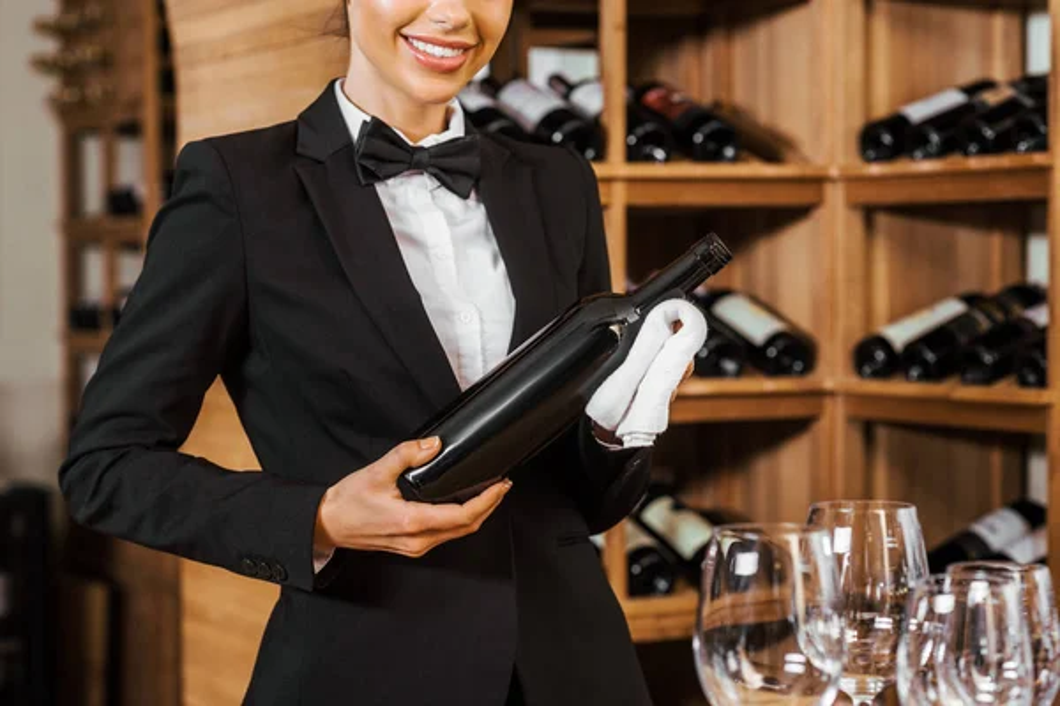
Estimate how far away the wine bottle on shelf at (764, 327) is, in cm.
274.8
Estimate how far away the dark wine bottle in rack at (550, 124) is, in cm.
256.2
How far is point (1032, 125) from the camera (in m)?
2.51
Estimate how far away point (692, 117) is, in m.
2.71
